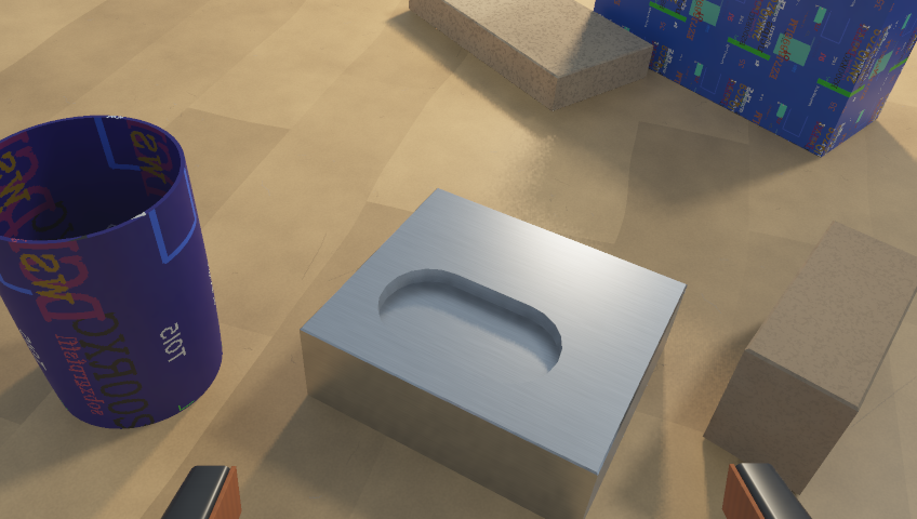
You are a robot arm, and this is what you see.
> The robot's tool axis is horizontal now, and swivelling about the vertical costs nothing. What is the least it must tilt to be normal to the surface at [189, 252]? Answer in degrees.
0 deg
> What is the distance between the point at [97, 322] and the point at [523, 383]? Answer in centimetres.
12.0cm
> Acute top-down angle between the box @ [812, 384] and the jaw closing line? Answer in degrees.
51 deg
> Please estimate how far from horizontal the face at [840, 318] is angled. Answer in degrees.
0 deg
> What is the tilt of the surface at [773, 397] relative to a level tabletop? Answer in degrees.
90 deg
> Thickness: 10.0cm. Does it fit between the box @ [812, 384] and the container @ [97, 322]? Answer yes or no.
yes
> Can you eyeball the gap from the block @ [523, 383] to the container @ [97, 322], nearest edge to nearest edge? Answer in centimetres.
3.1cm
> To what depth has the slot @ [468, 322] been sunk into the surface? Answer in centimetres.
0.6cm
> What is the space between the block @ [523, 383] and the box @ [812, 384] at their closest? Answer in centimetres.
2.3cm
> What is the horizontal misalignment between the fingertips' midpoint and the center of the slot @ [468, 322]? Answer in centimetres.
7.6cm
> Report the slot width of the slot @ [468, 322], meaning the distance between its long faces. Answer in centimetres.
3.4cm
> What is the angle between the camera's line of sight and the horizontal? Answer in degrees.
43 deg
